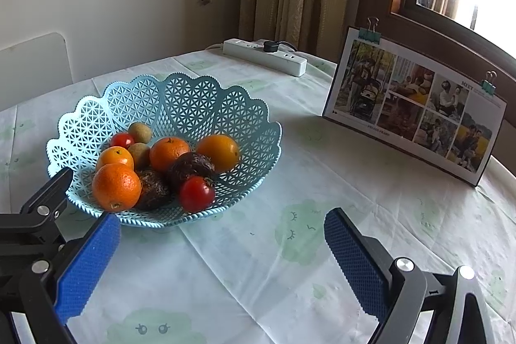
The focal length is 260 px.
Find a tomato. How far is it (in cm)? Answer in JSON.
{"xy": [198, 194], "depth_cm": 18.8}
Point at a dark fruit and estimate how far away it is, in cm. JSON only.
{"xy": [191, 163], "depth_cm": 21.0}
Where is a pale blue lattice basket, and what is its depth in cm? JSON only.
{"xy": [186, 107], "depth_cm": 31.0}
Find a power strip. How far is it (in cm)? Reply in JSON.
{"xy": [281, 61], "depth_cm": 48.2}
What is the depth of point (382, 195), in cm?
23.8
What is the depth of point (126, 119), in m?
0.29
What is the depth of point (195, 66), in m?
0.48
